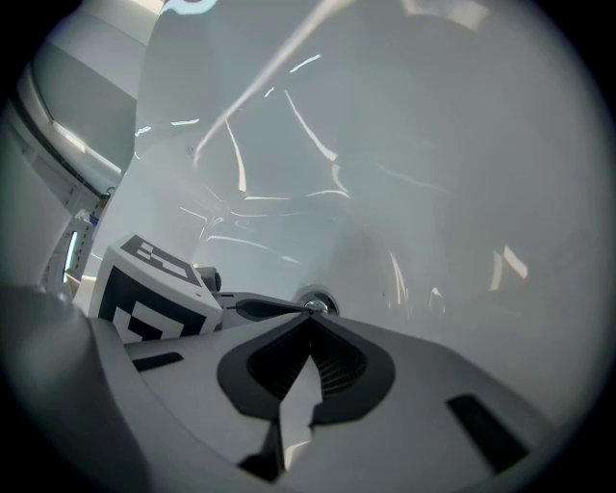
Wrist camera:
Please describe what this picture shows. The picture is a wide-angle view past a grey gripper with dark fingertips towards a glossy, pale surface with bright reflections, with a block printed with black-and-white patterns to the left.
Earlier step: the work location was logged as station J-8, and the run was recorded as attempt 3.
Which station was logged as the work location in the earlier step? The work location was logged as station J-8.
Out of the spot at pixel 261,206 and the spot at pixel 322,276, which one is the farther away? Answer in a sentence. The spot at pixel 261,206 is deeper.
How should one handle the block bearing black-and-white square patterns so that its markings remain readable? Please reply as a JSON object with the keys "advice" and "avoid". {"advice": "Keep the patterned faces clean and unobstructed.", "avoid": "Scratching, smudging or covering the printed patterns."}
